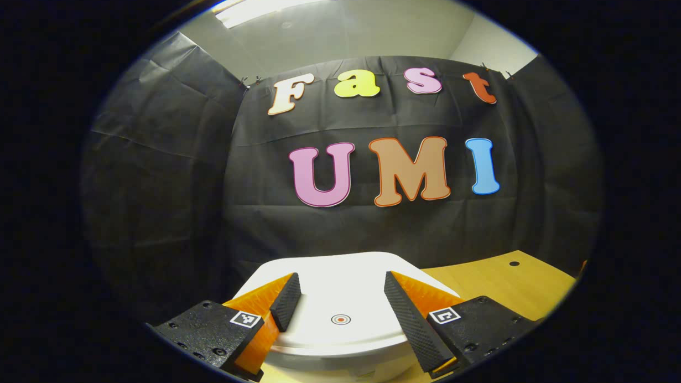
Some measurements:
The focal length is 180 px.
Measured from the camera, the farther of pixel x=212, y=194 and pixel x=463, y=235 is pixel x=212, y=194.
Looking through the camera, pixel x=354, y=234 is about 69.1 centimetres away.
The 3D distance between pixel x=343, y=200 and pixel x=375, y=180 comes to 15.6 centimetres.
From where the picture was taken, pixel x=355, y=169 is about 68.8 centimetres away.
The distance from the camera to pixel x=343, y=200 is 69.9 centimetres.
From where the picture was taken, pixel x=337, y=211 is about 70.9 centimetres away.
